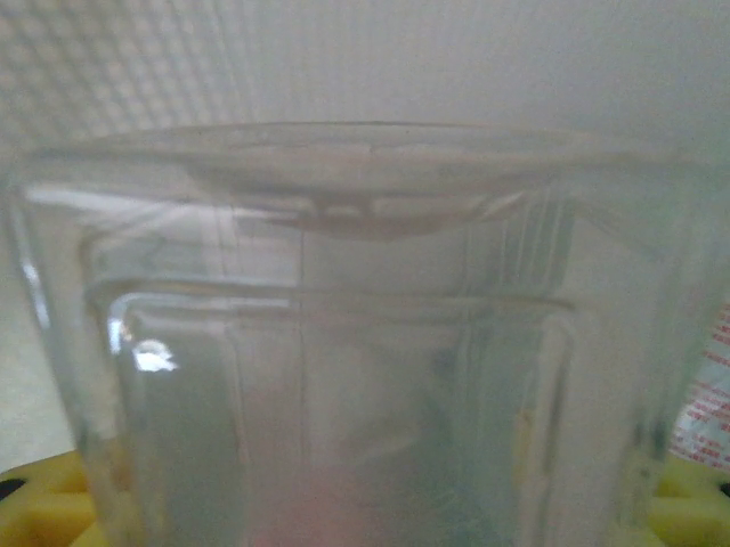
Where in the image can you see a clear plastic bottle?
[342, 376]

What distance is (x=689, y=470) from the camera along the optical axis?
0.067m

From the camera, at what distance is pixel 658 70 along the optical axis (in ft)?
0.721

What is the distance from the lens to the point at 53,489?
62mm

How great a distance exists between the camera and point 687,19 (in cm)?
21.7

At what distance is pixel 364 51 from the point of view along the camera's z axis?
305mm

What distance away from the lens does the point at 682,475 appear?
0.065 metres

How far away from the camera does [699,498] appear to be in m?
0.059

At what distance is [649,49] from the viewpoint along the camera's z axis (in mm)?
223
